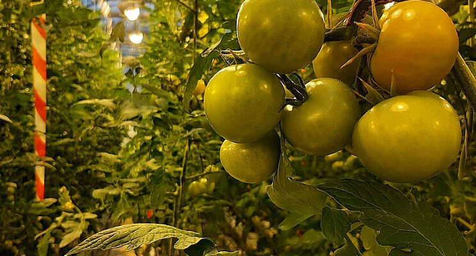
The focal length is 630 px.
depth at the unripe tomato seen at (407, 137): 396 mm
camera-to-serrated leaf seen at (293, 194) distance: 455 mm
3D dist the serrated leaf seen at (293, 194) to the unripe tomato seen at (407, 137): 98 mm
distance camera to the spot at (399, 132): 398 mm
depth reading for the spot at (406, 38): 402 mm
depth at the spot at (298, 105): 443 mm
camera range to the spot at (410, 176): 408 mm
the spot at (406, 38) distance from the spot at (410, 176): 89 mm
